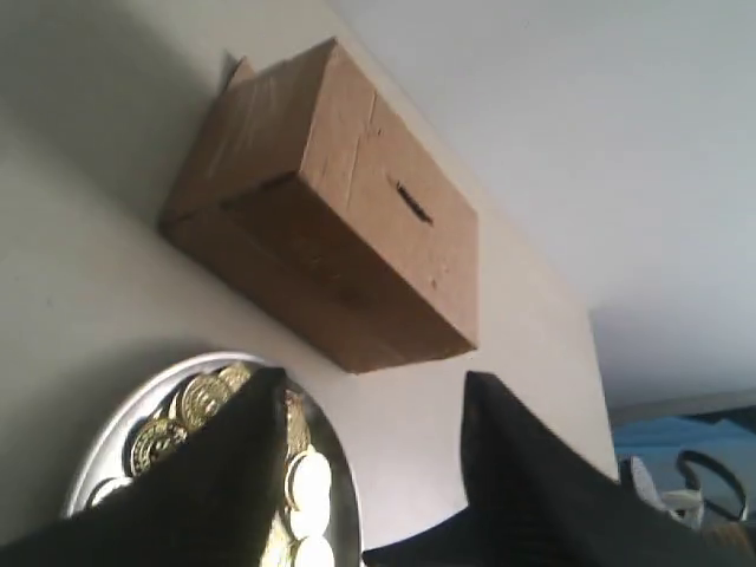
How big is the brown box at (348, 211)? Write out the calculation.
Actual size ≈ 22.6 cm
Opposite edges: (212, 111), (476, 304)
Size in pixels = √((476 − 212)² + (304 − 111)²) = 327 px
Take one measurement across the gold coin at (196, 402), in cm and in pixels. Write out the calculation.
Actual size ≈ 3.0 cm
Opposite edges: (181, 419), (220, 379)
Size in pixels = √((220 − 181)² + (419 − 379)²) = 56 px
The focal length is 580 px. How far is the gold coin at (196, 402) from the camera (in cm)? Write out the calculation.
Depth = focal length × actual size / size in pixels = 580 × 3.0 / 56 = 31.1 cm
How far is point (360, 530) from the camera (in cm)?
37.6
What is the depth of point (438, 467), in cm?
50.4
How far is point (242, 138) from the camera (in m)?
0.346
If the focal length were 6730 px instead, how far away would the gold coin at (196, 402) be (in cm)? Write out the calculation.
Depth = focal length × actual size / size in pixels = 6730 × 3.0 / 56 = 360.5 cm
